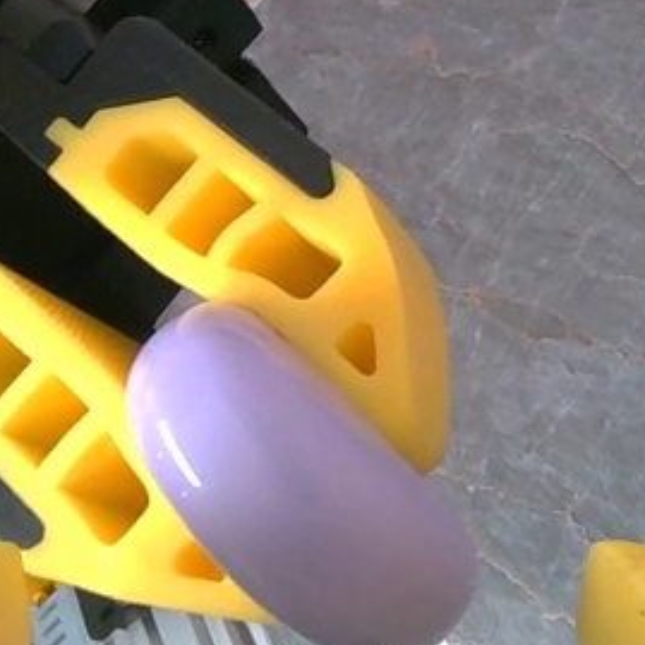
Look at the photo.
What is the maximum extent of the lilac earbud? Use cm. Just the number. 4.7
How wide do my fingers need to spread to hold the lilac earbud? Use cm. Just the number. 2.3
Please tell me the depth of the lilac earbud as seen from the camera. Use cm. Just the number. 9.9
